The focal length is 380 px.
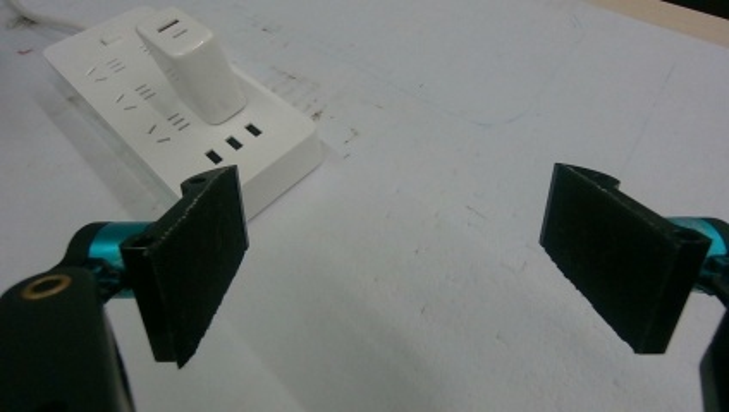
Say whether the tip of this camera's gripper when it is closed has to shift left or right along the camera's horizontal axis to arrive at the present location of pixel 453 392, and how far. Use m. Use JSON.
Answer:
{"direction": "right", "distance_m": 0.032}

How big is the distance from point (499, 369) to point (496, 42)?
26.1cm

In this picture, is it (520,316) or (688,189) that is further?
(688,189)

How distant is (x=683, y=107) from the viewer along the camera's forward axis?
265mm

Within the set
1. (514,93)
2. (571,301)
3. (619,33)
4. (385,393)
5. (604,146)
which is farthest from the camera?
(619,33)

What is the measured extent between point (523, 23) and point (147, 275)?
0.363 m

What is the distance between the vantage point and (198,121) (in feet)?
0.746

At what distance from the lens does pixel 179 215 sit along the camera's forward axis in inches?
2.97

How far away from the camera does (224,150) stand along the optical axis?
21.3 centimetres

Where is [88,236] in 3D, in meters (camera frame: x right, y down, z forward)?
(-0.056, 0.006, 0.075)

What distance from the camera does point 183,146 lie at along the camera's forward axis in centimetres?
21.6

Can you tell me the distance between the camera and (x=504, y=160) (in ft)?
0.795

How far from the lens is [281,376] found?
17.4 centimetres

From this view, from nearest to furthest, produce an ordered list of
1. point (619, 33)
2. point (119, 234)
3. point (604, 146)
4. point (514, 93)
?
point (119, 234)
point (604, 146)
point (514, 93)
point (619, 33)

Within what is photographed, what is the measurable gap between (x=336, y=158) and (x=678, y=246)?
0.200m

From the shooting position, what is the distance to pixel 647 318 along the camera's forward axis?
0.238 ft

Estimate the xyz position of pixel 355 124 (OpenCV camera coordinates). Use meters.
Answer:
(-0.006, -0.057, 0.264)

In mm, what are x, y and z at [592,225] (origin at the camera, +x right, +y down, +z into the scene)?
(53, 5, 86)

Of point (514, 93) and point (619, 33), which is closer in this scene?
point (514, 93)

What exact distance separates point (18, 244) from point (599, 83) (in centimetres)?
40.3

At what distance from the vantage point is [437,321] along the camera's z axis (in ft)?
0.612

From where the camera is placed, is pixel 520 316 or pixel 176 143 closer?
pixel 520 316

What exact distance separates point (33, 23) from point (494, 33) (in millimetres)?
425

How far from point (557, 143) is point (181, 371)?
25.8cm

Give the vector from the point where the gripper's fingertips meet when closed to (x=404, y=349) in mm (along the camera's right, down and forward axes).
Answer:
(11, 63, 67)

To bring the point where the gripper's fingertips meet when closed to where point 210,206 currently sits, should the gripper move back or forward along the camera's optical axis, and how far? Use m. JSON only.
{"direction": "back", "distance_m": 0.028}

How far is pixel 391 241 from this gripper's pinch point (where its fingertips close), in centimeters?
10.1
